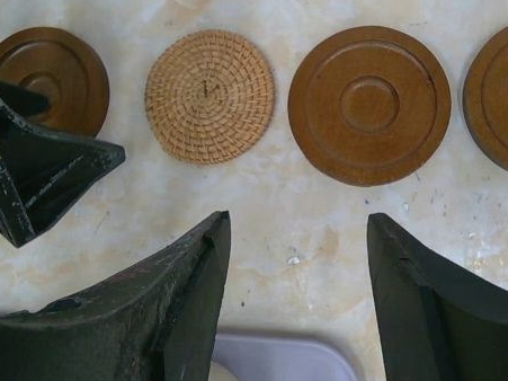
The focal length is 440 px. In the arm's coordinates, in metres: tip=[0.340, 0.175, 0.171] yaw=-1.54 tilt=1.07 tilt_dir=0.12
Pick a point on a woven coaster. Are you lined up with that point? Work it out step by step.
Woven coaster: pixel (211, 86)
Spot straight below the gripper: (336, 234)
Gap right in the image ≈ -0.088 m
Gap up in the image ≈ 0.105 m
Image right, in the arm's axes = (cos(yaw), sin(yaw)) = (cos(-1.54), sin(-1.54)) = (0.031, -1.000)
Image up, in the arm's axes = (-sin(yaw), cos(yaw)) = (1.000, 0.031)
Move = gap right × image right + gap up × image up = -0.088 × (0.031, -1.000) + 0.105 × (1.000, 0.031) = (0.102, 0.091) m
New position = tip + move = (0.340, 0.175) + (0.102, 0.091) = (0.442, 0.266) m
Distance to move = √(0.102² + 0.091²) = 0.137 m
Lined up (within 0.02 m)? 0.137 ≥ 0.02, so no
